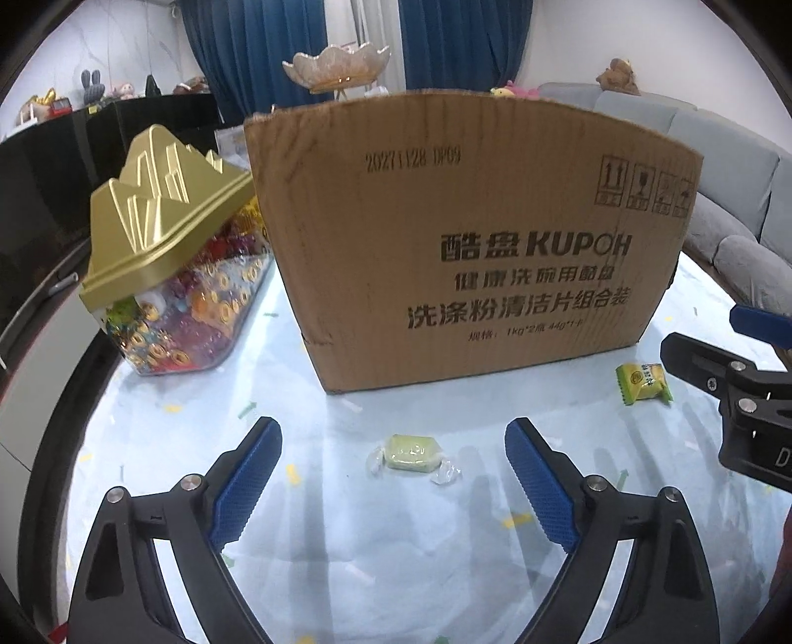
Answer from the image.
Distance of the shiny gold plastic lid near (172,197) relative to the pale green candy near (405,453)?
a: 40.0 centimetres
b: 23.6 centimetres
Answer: b
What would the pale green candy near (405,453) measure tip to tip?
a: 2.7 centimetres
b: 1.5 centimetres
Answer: a
